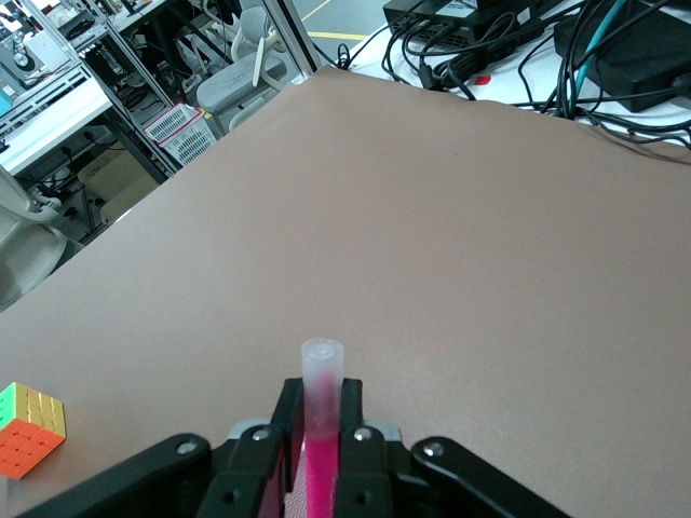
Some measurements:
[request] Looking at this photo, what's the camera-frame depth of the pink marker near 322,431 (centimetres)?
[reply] 15.5 centimetres
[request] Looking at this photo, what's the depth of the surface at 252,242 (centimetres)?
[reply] 53.0 centimetres
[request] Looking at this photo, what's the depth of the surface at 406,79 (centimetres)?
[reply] 64.2 centimetres
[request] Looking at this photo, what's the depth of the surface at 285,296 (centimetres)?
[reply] 44.6 centimetres
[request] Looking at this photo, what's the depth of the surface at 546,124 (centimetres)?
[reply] 44.2 centimetres
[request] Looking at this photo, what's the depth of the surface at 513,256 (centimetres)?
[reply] 35.8 centimetres
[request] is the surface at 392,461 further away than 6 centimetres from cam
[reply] yes
